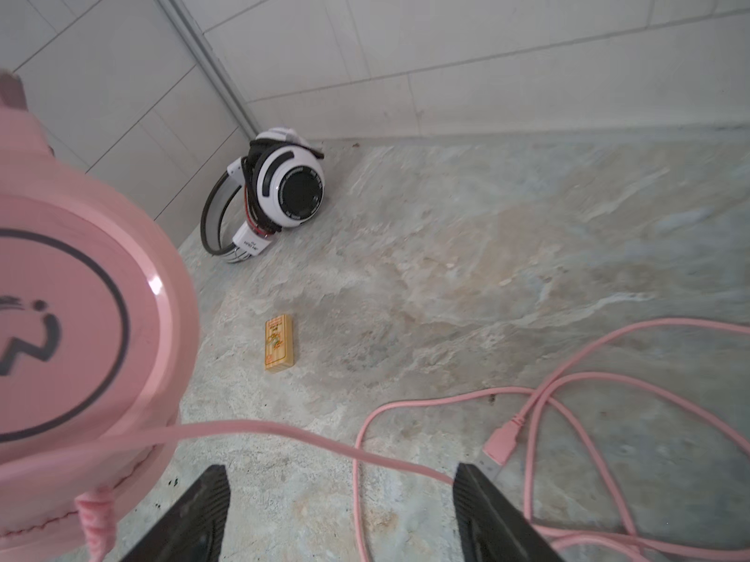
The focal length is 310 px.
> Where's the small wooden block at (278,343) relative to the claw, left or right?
left
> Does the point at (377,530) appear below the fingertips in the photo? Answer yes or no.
Yes.
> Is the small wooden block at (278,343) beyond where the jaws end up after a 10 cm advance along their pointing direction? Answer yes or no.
Yes.
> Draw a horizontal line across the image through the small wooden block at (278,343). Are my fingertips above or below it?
Below.
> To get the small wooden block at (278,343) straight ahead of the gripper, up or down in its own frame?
Down.
